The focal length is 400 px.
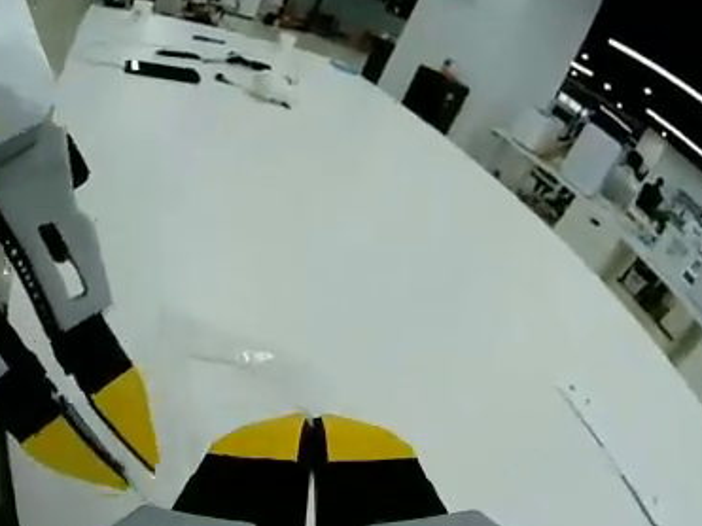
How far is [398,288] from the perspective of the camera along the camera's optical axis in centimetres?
48.7

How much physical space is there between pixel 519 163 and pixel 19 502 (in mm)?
3004

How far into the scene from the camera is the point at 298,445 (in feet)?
0.300

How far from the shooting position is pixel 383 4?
446.1cm

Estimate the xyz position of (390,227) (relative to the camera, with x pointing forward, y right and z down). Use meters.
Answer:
(0.600, 0.060, -0.052)

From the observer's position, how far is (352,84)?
1397mm

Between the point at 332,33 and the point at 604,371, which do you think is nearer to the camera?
the point at 604,371

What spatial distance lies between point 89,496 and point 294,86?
3.451 feet

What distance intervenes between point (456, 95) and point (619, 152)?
1.112m

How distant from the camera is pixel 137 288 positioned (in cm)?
30.3

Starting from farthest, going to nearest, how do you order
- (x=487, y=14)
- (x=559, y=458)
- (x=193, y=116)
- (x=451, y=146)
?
(x=487, y=14) → (x=451, y=146) → (x=193, y=116) → (x=559, y=458)

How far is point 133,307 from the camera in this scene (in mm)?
287

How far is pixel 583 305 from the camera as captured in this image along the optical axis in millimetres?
748

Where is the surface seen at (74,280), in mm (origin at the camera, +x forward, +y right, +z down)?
(271, -225, 21)

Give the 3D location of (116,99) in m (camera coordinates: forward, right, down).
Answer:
(0.524, -0.376, -0.260)

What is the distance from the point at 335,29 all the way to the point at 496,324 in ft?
17.933

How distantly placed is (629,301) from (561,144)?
233.8cm

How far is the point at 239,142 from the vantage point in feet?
1.956

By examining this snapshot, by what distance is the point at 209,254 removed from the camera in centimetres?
37.7

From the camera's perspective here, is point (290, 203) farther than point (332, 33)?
No

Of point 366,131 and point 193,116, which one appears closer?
point 193,116

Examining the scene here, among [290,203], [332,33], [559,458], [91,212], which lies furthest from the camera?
[332,33]

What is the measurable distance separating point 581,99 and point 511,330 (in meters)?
5.345
